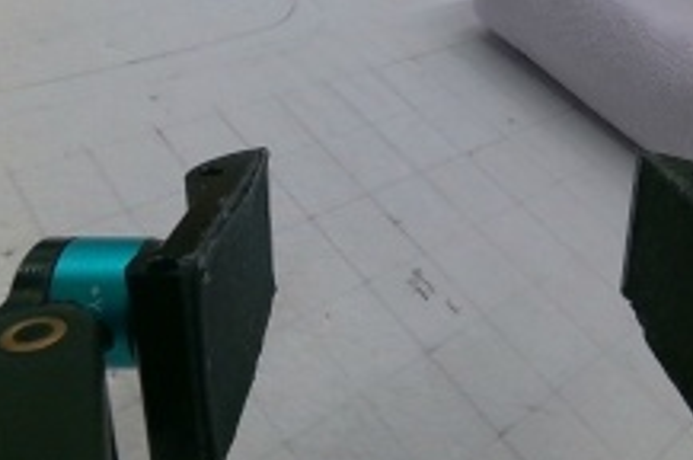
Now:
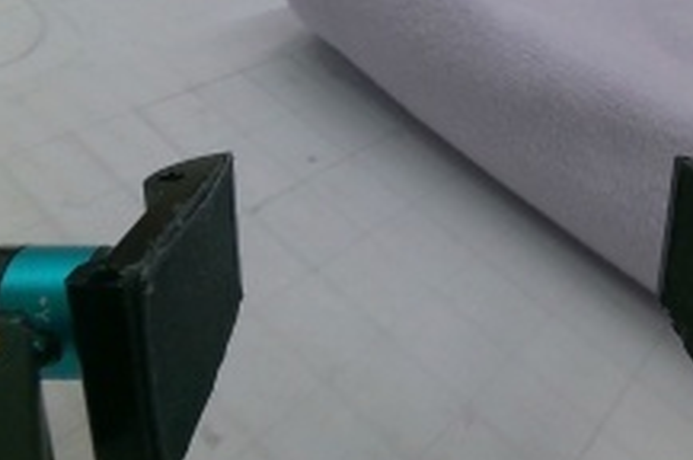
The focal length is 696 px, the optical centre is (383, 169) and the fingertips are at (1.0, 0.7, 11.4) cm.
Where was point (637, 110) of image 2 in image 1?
out of view
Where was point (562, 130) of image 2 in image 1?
out of view
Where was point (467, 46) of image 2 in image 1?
[625, 54]
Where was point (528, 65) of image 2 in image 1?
[680, 69]
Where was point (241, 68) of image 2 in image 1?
[449, 45]
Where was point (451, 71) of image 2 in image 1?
[612, 77]
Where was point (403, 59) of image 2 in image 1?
[571, 65]
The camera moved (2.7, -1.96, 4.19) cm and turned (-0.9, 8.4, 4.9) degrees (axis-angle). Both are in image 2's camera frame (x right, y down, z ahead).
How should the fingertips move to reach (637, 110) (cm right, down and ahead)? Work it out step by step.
In image 1: out of view, so can't triangulate
Depth ≈ 17.8 cm
Right of the camera = (x - centre x) × depth / focal length = (637 - 383) × 17.8 / 696 = 6.5 cm
Down from the camera = (y - centre y) × depth / focal length = (110 - 169) × 17.8 / 696 = -1.5 cm
From the fingertips = (right, down, depth) - fingertips = (6.5, -1.5, 17.8) - (1.0, 0.7, 11.4) = (5.5, -2.2, 6.4) cm
Between the fingers? no
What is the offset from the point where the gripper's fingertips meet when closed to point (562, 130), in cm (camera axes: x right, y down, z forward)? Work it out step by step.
In image 1: out of view, so can't triangulate
Depth ≈ 18.4 cm
Right of the camera = (x - centre x) × depth / focal length = (562 - 383) × 18.4 / 696 = 4.7 cm
Down from the camera = (y - centre y) × depth / focal length = (130 - 169) × 18.4 / 696 = -1.0 cm
From the fingertips = (right, down, depth) - fingertips = (4.7, -1.0, 18.4) - (1.0, 0.7, 11.4) = (3.7, -1.7, 7.0) cm
Between the fingers? no
